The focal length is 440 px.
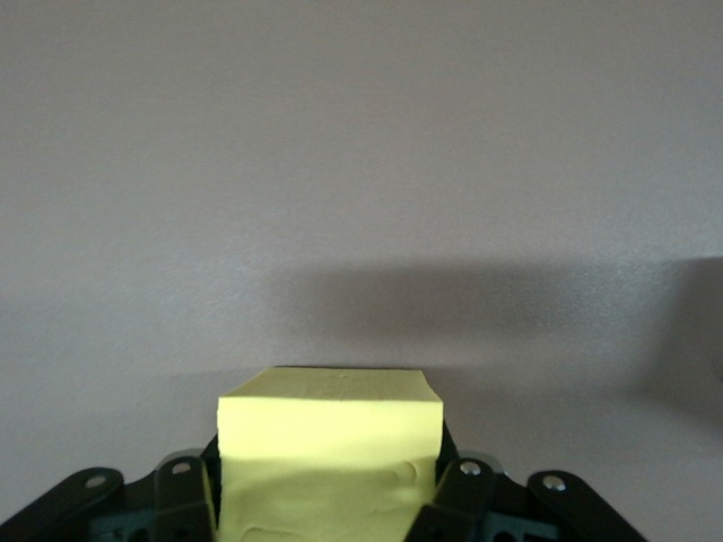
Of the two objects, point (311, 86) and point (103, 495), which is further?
point (311, 86)

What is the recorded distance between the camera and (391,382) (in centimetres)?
14.7

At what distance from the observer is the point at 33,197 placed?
0.188 metres

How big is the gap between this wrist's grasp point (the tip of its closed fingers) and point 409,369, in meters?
0.041

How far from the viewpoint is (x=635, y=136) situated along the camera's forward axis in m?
0.185

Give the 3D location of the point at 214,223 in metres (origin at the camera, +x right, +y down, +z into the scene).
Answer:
(-0.064, -0.023, 0.186)

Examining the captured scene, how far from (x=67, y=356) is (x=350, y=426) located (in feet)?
0.461

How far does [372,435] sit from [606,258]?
129 millimetres

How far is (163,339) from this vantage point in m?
0.184

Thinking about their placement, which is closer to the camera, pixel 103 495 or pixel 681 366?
pixel 103 495

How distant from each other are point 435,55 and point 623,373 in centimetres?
15.6

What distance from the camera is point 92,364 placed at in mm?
184

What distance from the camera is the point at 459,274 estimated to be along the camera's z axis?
0.601 ft

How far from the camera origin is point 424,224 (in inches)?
7.27

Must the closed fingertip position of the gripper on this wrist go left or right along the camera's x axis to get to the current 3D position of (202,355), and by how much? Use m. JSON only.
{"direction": "left", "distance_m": 0.058}

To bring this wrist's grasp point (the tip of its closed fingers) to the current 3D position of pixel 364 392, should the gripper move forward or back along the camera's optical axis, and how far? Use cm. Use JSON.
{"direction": "back", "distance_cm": 3.5}

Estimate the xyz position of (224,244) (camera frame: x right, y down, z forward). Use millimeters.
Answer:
(-60, -13, 186)

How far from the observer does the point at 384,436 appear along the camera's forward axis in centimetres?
11.7

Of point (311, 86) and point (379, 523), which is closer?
point (379, 523)

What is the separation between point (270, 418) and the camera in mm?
115

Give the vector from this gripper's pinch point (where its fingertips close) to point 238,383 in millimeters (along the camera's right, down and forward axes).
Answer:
(-42, -17, 18)

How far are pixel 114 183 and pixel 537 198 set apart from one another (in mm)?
181

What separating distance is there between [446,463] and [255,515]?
0.180 feet

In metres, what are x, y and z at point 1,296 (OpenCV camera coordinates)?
(-0.156, 0.009, 0.186)

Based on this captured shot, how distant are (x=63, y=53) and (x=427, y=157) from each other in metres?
0.167
